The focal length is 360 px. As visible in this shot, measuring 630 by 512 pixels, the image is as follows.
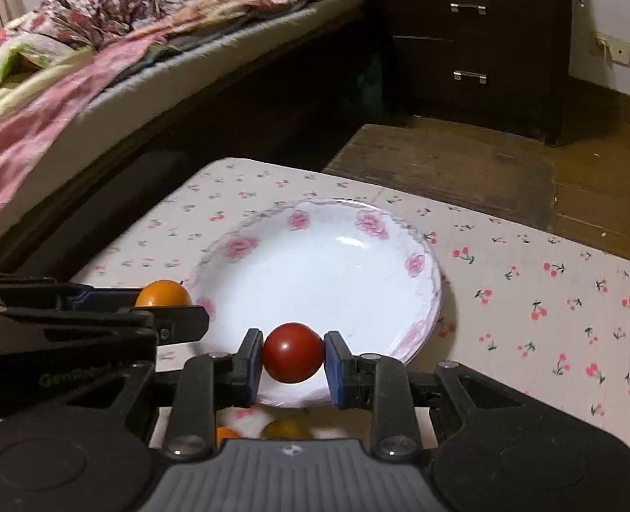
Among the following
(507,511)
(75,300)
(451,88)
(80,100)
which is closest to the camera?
(507,511)

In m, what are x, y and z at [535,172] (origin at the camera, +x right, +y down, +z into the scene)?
(0.271, -0.100, 0.371)

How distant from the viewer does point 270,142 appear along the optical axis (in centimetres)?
63.9

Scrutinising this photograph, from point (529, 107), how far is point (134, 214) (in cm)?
97.5

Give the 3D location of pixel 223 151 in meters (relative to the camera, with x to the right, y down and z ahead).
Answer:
(-0.143, -0.165, 0.538)

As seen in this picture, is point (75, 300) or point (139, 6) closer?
point (75, 300)

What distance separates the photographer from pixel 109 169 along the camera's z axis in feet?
1.27

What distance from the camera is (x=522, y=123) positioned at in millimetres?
844

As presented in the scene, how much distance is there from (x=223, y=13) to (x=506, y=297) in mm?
587

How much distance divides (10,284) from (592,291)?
0.39m

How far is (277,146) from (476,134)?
59.8cm

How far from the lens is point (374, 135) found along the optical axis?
476 millimetres

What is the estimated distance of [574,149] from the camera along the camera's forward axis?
31.99 inches

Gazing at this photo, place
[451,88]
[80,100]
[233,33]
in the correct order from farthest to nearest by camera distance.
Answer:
1. [451,88]
2. [233,33]
3. [80,100]

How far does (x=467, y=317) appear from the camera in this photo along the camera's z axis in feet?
0.81

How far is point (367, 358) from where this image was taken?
105 millimetres

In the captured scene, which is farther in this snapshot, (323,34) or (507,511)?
(323,34)

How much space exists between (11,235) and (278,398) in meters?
0.34

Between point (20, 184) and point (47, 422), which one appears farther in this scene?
point (20, 184)

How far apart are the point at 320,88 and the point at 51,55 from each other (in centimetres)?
55.2

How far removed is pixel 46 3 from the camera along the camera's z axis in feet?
1.62

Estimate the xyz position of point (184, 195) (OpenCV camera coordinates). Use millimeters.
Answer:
(-159, -75, 418)

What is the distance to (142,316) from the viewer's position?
0.13m
